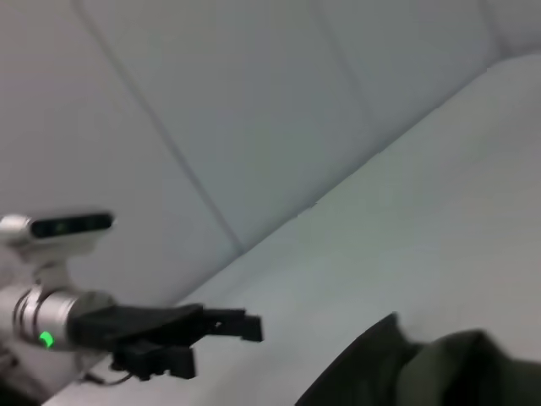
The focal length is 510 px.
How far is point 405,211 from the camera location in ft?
2.411

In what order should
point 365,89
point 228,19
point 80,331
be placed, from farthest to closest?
1. point 365,89
2. point 228,19
3. point 80,331

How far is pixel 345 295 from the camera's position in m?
0.616

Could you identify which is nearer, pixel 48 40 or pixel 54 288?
pixel 54 288

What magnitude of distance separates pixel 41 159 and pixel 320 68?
1.695ft

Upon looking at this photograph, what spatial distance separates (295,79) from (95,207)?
16.74 inches

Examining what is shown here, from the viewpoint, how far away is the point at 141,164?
85.7 cm

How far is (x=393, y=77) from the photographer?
1046mm

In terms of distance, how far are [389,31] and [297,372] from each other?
29.45 inches

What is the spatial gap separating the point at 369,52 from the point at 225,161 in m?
0.370

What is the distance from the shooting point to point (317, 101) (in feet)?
3.218

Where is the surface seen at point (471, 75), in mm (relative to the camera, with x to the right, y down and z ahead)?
(427, -281, 1126)

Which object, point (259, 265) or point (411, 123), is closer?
point (259, 265)

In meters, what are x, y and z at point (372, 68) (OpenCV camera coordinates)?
(0.193, -0.272, 1.023)

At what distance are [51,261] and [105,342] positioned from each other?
12.3 cm

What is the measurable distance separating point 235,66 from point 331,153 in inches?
9.89

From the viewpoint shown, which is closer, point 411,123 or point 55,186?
point 55,186

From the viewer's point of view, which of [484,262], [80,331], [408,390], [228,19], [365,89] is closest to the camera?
[408,390]

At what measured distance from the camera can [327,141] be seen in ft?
3.275

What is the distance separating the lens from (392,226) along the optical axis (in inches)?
28.15

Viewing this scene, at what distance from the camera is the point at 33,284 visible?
49.8cm

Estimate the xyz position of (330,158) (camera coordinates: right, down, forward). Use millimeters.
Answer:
(108, -91, 1004)

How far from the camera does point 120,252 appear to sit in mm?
856
